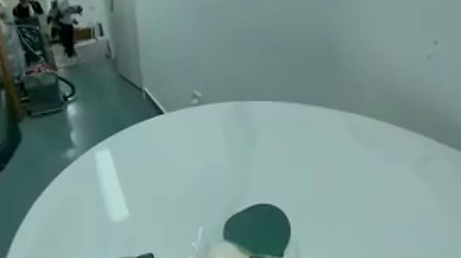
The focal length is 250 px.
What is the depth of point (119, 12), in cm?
269.3
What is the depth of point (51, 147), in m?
1.782
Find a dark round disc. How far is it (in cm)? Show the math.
Position in the image: (255, 230)
Edges: (226, 222), (289, 234)
Size in pixels = sqrt((289 - 226)^2 + (234 - 222)^2) = 64 px
Actual size ≈ 5.8 cm
Distance = focal length * actual size / size in pixels = 250 * 5.8 / 64 = 22.7 cm
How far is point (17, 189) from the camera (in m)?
1.359
